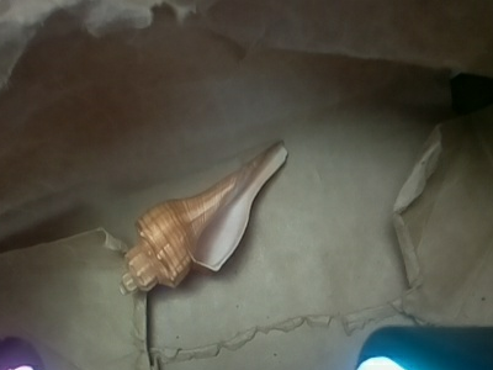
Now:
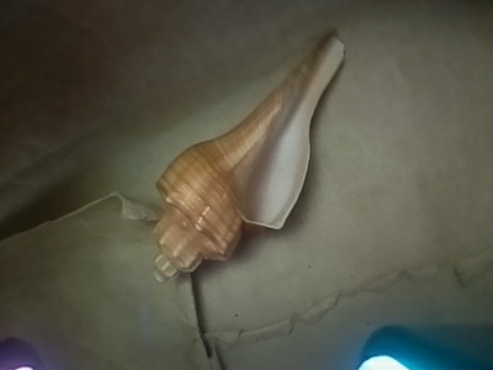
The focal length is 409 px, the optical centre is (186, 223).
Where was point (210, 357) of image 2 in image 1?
[152, 365]
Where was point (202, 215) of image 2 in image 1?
[163, 249]
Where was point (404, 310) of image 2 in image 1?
[302, 346]
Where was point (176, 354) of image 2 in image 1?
[126, 362]
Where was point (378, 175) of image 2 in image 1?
[294, 245]
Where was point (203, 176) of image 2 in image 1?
[169, 222]
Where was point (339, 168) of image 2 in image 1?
[267, 236]
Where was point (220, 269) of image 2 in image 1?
[169, 299]
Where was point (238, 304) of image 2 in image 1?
[180, 328]
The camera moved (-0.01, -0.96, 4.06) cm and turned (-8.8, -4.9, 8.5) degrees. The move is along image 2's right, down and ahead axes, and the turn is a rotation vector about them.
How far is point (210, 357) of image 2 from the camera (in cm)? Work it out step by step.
Same point in image 1: (152, 365)
Lens distortion: small
Without the rotation = (152, 365) rotated by (8.8, 4.9, -8.5) degrees = (204, 298)
Disparity in y = 298 - 357 = -59 px
Pixels from centre = 298 - 223 = 75 px
Depth = (focal length × move down - pixels from centre × move ahead) / disparity = (409 × (-0.96) - 75 × 4.06) / (-59) = (-392.64 - 304.5) / (-59) = -697.14 / (-59) = 11.8 cm
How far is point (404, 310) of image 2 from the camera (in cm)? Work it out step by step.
Same point in image 1: (302, 346)
Lens distortion: too large to triangulate
Estimated depth ≈ 11.5 cm
